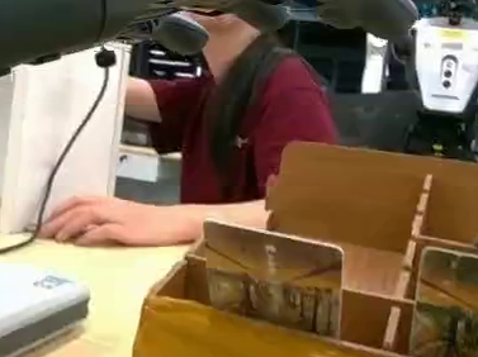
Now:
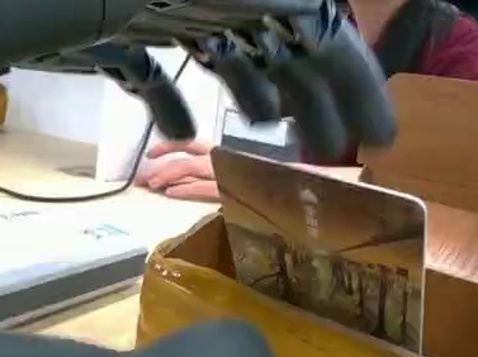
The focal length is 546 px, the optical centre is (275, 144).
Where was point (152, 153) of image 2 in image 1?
[54, 204]
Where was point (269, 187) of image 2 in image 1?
[243, 245]
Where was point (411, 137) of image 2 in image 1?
[305, 189]
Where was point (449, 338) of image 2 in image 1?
[354, 328]
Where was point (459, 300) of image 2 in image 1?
[359, 305]
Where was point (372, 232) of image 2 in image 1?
[309, 268]
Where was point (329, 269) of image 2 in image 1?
[280, 293]
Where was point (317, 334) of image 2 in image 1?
[275, 336]
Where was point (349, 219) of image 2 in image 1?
[295, 261]
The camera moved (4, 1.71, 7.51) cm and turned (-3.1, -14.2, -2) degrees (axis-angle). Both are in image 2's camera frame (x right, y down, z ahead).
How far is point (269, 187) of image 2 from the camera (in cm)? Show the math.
Same point in image 1: (243, 245)
Lens distortion: small
Corrected for the turn = (243, 245) rotated by (3.1, 14.2, 2) degrees = (376, 217)
Shift in x = 376 - 269 = 107 px
Pixels from centre = 376 - 275 = 101 px
Depth = (focal length * move right - pixels from centre * move ahead) / shift = (546 * 4 - 101 * 7.51) / 107 = (2184 - 758.51) / 107 = 1425.49 / 107 = 13.3 cm
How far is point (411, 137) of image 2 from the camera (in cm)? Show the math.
Same point in image 1: (305, 189)
Lens distortion: small
Corrected for the turn = (305, 189) rotated by (3.1, 14.2, 2) degrees = (444, 164)
Shift in x = 444 - 411 = 33 px
Pixels from centre = 444 - 275 = 169 px
Depth = (focal length * move right - pixels from centre * move ahead) / shift = (546 * 4 - 169 * 7.51) / 33 = (2184 - 1269.19) / 33 = 914.81 / 33 = 27.7 cm
